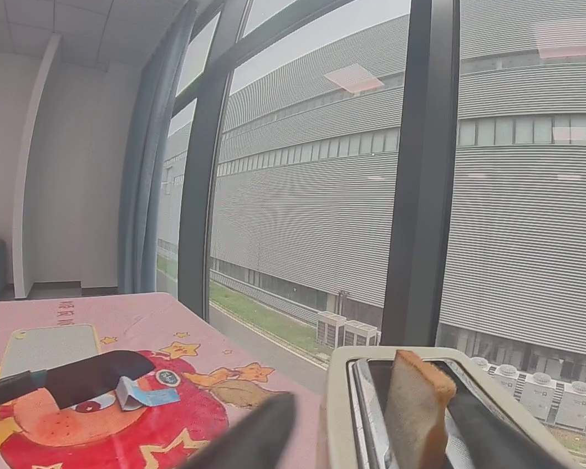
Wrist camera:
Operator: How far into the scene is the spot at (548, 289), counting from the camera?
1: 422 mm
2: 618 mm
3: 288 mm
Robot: 1
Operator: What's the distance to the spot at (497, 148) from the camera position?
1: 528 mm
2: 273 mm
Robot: 1
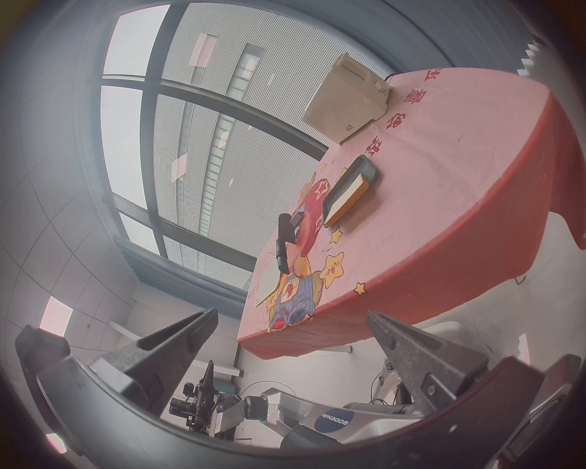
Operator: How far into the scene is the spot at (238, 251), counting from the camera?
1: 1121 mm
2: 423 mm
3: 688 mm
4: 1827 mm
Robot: 4
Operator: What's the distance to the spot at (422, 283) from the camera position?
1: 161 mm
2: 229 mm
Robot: 1
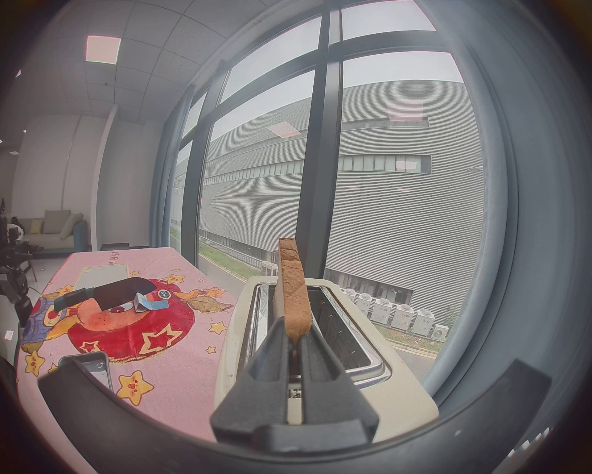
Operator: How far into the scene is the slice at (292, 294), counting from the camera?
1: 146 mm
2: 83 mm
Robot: 2
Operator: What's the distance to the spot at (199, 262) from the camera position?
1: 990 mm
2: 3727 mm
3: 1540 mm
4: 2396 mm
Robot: 3
